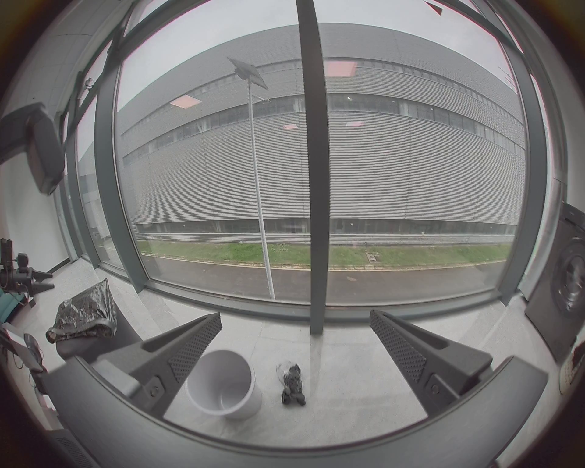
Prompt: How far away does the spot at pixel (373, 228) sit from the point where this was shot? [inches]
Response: 25.5 in

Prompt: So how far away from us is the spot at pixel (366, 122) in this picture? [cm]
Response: 47.5 cm

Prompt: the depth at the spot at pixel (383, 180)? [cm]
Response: 55.7 cm

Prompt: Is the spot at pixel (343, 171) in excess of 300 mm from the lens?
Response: yes

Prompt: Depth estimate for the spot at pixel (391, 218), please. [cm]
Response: 61.8 cm

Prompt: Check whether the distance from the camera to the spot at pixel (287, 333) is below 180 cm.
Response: yes

